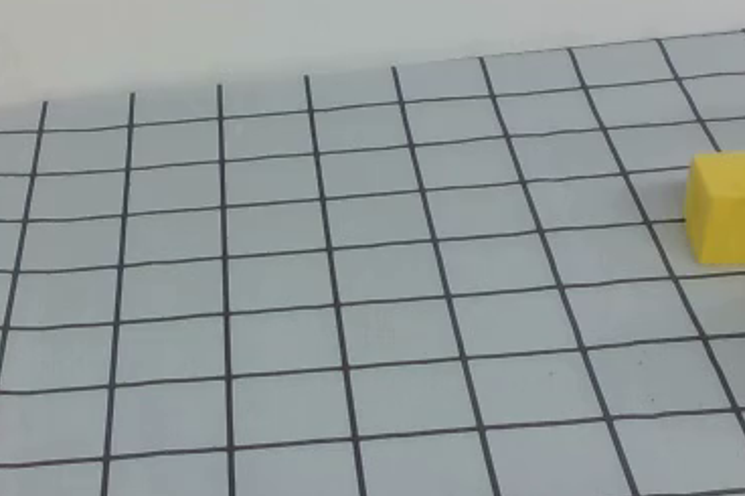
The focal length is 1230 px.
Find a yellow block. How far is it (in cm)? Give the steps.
Location: (739, 205)
Edges: (741, 152), (741, 264)
Size in pixels = 264 - 152 = 112 px
Actual size: about 5.0 cm
Depth = focal length * actual size / size in pixels = 1230 * 5.0 / 112 = 54.9 cm
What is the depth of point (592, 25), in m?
0.708
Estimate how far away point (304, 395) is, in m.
0.508
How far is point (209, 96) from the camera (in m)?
0.698
